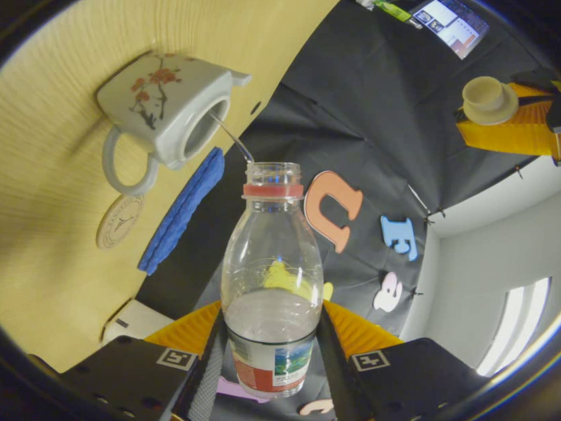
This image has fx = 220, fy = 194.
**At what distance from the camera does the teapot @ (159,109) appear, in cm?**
Maybe 7.0 centimetres.

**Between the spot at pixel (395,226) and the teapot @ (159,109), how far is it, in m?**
It comes to 1.370 metres.

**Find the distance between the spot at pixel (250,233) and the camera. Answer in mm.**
Its depth is about 112 millimetres.

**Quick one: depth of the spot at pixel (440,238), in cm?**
Estimated at 268.8 centimetres.

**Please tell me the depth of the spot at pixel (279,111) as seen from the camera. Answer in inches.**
It's about 35.7 inches away.

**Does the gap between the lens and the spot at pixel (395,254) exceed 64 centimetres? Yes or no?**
Yes

